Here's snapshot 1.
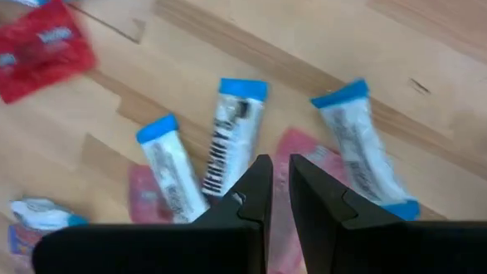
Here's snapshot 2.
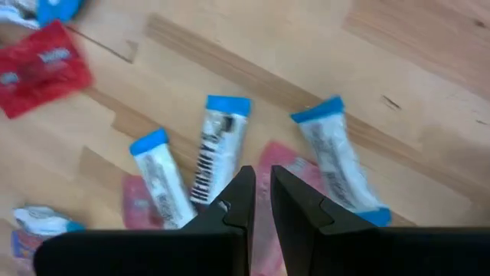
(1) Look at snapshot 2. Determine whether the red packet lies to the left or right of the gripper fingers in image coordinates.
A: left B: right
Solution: A
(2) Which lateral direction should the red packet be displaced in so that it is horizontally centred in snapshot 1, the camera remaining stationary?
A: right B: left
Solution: A
